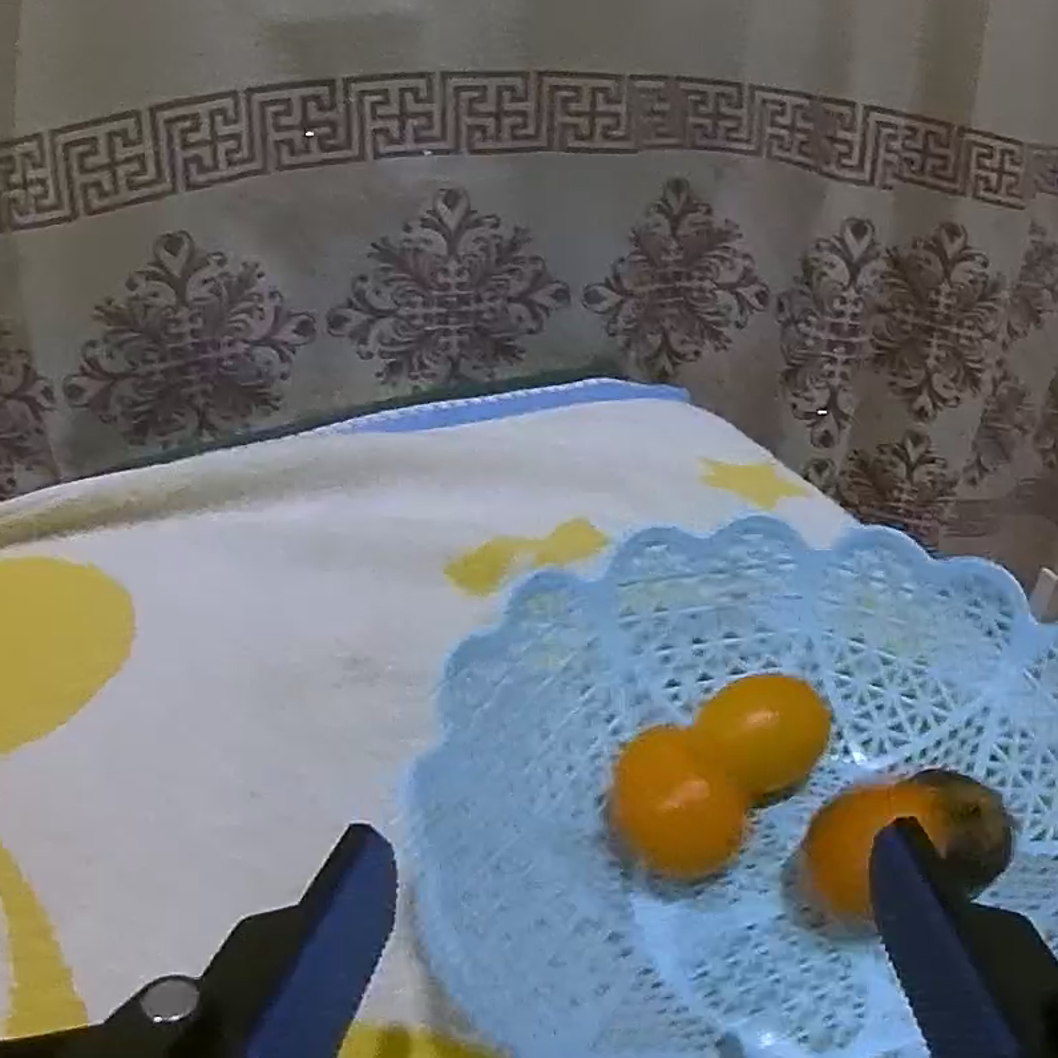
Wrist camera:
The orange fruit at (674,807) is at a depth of 20.0 centimetres.
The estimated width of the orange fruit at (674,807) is 3.9 centimetres.
